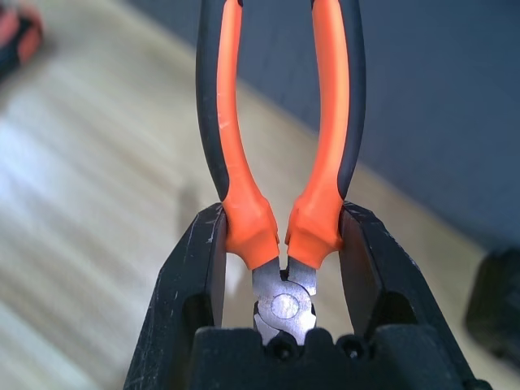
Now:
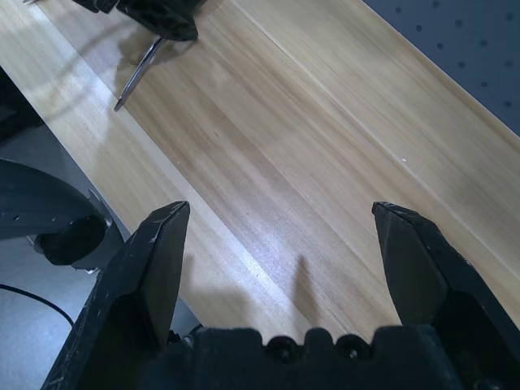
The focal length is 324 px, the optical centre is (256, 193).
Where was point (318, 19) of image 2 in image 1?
[157, 83]
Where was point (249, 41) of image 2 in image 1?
[79, 113]
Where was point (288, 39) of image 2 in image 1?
[124, 107]
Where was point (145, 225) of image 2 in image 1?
on the gripper
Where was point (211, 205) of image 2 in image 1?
[28, 323]
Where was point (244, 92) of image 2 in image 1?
[72, 171]
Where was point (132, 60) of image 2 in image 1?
out of view
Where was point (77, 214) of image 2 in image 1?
out of view
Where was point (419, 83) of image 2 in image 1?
[269, 137]
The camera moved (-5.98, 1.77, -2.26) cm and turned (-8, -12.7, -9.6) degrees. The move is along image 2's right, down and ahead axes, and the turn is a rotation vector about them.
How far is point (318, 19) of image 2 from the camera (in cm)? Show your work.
In image 1: (157, 83)
Lens distortion: small
With the camera's turn undone = (157, 83) rotated by (8, 12.7, 9.6) degrees = (252, 25)
Shift in x = 252 − 318 = -66 px
Pixels from centre = 252 − 256 = -4 px
Depth = (focal length × move right − pixels from centre × move ahead) / shift = (324 × (-5.98) − (-4) × (-2.26)) / (-66) = (-1937.52 − 9.04) / (-66) = -1946.56 / (-66) = 29.5 cm
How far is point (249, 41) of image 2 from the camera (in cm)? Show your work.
In image 1: (79, 113)
Lens distortion: small
With the camera's turn undone = (79, 113) rotated by (8, 12.7, 9.6) degrees = (175, 50)
Shift in x = 175 − 249 = -74 px
Pixels from centre = 175 − 256 = -81 px
Depth = (focal length × move right − pixels from centre × move ahead) / shift = (324 × (-5.98) − (-81) × (-2.26)) / (-74) = (-1937.52 − 183.06) / (-74) = -2120.58 / (-74) = 28.7 cm
